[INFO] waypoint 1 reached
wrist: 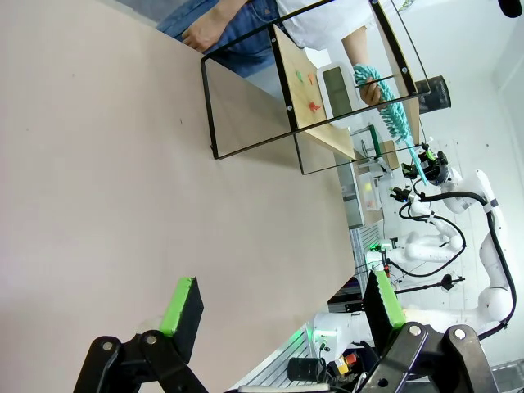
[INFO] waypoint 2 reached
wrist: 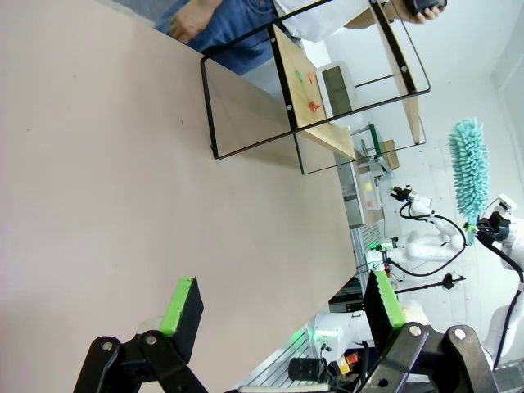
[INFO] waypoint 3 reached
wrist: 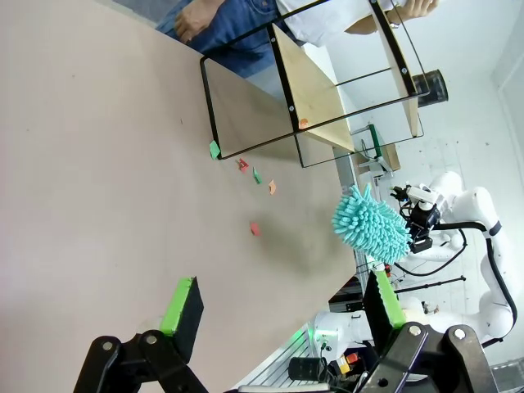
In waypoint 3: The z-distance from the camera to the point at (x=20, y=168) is 0.222 m.
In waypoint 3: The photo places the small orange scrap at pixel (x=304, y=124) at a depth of 0.451 m.
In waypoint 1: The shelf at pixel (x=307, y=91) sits 0.505 m from the camera.
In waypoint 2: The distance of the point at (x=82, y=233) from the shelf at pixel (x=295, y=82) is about 0.386 m.
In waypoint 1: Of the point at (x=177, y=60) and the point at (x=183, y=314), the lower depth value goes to the point at (x=183, y=314).
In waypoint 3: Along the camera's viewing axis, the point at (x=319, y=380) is 0.796 m out.
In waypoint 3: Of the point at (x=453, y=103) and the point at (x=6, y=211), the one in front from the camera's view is the point at (x=6, y=211).
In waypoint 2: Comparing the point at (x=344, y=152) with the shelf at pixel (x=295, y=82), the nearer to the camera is the shelf at pixel (x=295, y=82).
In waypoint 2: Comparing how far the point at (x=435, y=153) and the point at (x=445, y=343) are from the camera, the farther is the point at (x=435, y=153).
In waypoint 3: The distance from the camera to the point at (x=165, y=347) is 0.090 m.
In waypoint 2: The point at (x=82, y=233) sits 0.274 m from the camera.
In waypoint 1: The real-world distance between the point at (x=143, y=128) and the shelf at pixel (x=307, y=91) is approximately 0.292 m.
